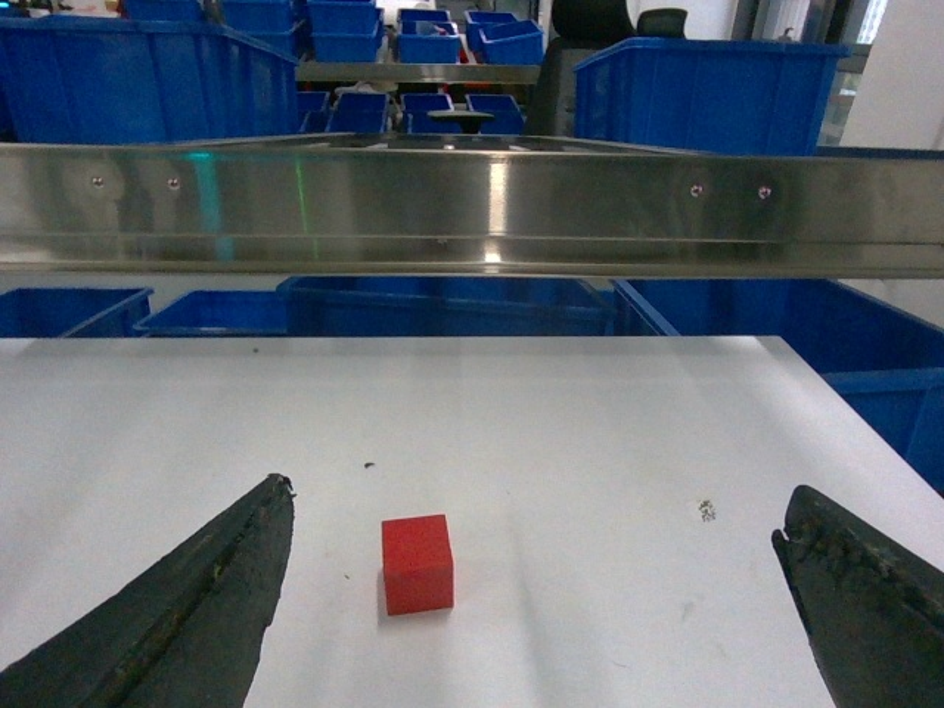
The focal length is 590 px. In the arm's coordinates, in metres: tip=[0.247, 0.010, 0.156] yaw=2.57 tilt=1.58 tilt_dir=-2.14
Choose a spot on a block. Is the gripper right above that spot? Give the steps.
Block: pixel (416, 561)
Going straight down, the gripper lands: below the image
Error right in the image ≈ -0.040 m
Error up in the image ≈ 0.129 m
Image right, in the arm's axes = (cos(yaw), sin(yaw)) = (cos(2.57), sin(2.57)) = (-0.841, 0.541)
Image up, in the arm's axes = (-sin(yaw), cos(yaw)) = (-0.541, -0.841)
Move = error right · image right + error up · image up = -0.040 · (-0.841, 0.541) + 0.129 · (-0.541, -0.841) = (-0.036, -0.130) m
New position = tip + move = (0.247, 0.010) + (-0.036, -0.130) = (0.211, -0.120) m
Length of the move = √((-0.036)² + (-0.130)²) = 0.135 m
Lined up (within 0.02 m)? 0.135 ≥ 0.02, so no
